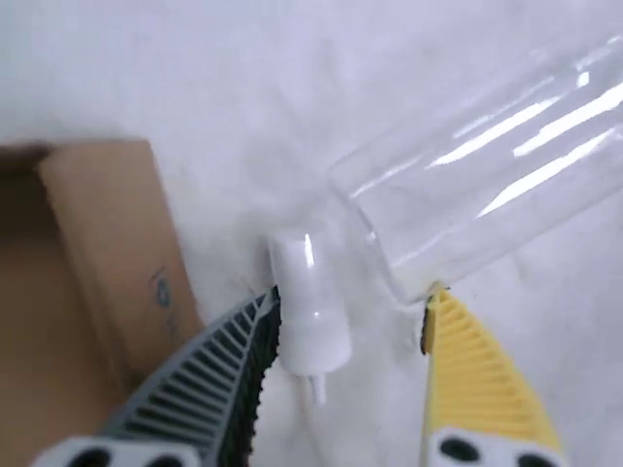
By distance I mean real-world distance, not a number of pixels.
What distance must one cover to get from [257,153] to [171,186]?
32mm

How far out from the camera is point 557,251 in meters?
0.15

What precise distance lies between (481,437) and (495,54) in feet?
0.38

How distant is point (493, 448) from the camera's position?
74mm

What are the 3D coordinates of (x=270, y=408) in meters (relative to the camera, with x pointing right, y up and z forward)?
(-0.012, -0.068, 0.169)

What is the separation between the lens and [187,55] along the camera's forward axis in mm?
141

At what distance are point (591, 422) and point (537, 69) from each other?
0.13m

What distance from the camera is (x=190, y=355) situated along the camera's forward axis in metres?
0.10

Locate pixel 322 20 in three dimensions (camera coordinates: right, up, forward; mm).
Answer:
(6, 65, 138)

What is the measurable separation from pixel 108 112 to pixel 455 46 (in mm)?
113

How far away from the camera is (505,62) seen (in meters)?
0.14

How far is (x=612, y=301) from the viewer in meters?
0.16

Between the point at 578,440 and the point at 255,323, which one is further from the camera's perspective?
the point at 578,440

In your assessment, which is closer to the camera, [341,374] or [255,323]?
[255,323]

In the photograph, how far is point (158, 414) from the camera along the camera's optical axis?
8.3 centimetres

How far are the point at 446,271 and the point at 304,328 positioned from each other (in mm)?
57

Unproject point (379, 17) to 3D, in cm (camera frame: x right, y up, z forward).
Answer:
(2.4, 6.6, 13.8)

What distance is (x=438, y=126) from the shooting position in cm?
14.6

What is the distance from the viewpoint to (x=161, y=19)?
13.7cm

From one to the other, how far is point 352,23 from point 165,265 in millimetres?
96
